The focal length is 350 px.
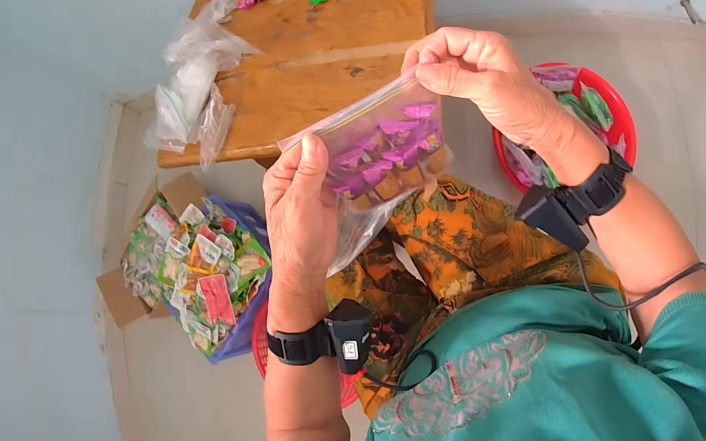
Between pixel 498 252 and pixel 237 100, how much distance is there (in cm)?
51.7

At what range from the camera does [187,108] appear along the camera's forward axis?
59.5 cm

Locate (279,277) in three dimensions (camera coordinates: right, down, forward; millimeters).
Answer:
(-61, 48, 285)

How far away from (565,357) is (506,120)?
19.9 cm

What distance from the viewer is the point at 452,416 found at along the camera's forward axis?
243 mm

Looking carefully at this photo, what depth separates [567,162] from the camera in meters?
0.244

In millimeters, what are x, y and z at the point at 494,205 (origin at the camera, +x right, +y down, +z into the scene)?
(191, -18, 444)

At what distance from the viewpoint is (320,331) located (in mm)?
316

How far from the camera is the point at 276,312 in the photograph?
0.993 ft

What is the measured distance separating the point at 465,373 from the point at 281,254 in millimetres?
203

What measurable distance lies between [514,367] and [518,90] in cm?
22.0

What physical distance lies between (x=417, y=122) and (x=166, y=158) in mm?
579

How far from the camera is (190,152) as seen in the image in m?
0.619

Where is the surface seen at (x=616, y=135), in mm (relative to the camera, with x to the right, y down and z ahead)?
(632, -187, 641)

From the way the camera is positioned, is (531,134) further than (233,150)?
No

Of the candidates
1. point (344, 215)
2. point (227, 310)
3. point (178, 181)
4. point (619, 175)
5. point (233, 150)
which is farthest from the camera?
point (178, 181)

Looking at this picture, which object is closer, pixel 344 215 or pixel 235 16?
pixel 344 215

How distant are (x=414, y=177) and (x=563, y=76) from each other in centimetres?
66.4

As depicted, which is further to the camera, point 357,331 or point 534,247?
point 534,247

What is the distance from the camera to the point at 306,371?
1.037 ft

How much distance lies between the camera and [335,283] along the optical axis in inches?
18.90

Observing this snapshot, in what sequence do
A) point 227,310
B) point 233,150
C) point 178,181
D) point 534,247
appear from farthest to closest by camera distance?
point 178,181
point 227,310
point 233,150
point 534,247

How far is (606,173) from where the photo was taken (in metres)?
0.226
